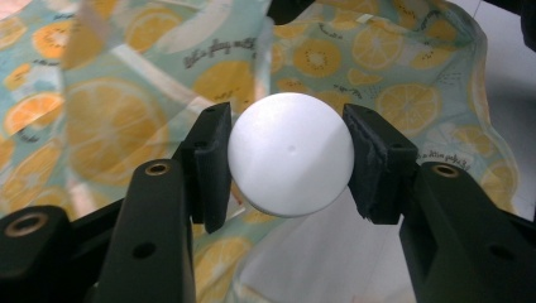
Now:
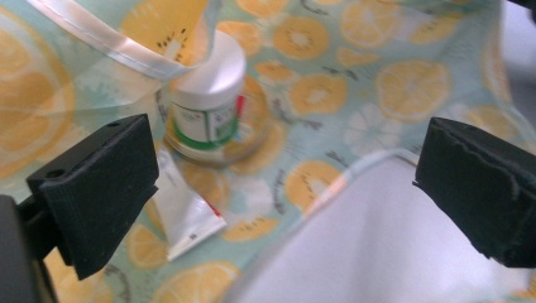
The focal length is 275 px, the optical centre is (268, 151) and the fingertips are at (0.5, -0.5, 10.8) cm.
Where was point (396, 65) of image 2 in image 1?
[396, 86]
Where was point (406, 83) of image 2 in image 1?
[403, 103]
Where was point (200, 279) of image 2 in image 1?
[224, 248]
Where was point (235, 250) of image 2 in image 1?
[251, 230]
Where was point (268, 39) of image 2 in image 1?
[289, 58]
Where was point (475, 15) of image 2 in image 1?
[466, 49]
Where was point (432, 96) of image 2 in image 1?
[425, 115]
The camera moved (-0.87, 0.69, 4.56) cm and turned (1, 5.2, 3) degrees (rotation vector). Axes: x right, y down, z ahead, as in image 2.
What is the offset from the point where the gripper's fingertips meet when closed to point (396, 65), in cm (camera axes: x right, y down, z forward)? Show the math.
Same point in image 1: (396, 86)
Lens distortion: small
Corrected for the turn = (396, 86) rotated by (-1, -5.2, -3) degrees = (363, 88)
Parallax in x = 363 − 396 = -33 px
Pixels from centre = 363 − 268 = 95 px
Depth = (focal length × move right − pixels from centre × move ahead) ÷ parallax = (275 × (-0.87) − 95 × 4.56) ÷ (-33) = (-239.25 − 433.2) ÷ (-33) = -672.45 ÷ (-33) = 20.4 cm
Right of the camera ≈ 9.6 cm
Down from the camera ≈ -6.5 cm
From the fingertips = (right, down, depth) − fingertips = (9.6, -6.5, 20.4) − (0.5, -0.5, 10.8) = (9.1, -6.0, 9.6) cm
Between the fingers? no
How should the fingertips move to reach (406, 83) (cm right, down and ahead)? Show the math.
Same point in image 1: (403, 103)
Lens distortion: small
Corrected for the turn = (403, 103) rotated by (-1, -5.2, -3) degrees = (371, 104)
Parallax in x = 371 − 406 = -35 px
Pixels from centre = 371 − 268 = 103 px
Depth = (focal length × move right − pixels from centre × move ahead) ÷ parallax = (275 × (-0.87) − 103 × 4.56) ÷ (-35) = (-239.25 − 469.68) ÷ (-35) = -708.93 ÷ (-35) = 20.3 cm
Right of the camera = (x − centre x) × depth ÷ focal length = (406 − 268) × 20.3 ÷ 275 = 10.2 cm
Down from the camera = (y − centre y) × depth ÷ focal length = (83 − 151) × 20.3 ÷ 275 = -5.0 cm
From the fingertips = (right, down, depth) − fingertips = (10.2, -5.0, 20.3) − (0.5, -0.5, 10.8) = (9.7, -4.5, 9.5) cm
Between the fingers? no
